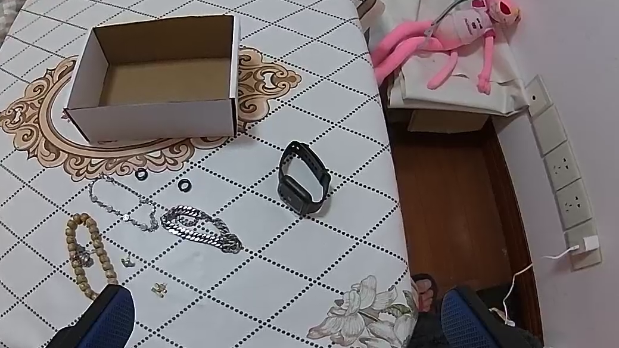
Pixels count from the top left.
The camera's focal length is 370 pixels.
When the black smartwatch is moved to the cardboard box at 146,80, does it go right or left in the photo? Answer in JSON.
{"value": "left"}
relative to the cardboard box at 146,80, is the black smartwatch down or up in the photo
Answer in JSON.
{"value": "down"}
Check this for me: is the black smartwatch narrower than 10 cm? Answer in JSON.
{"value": true}
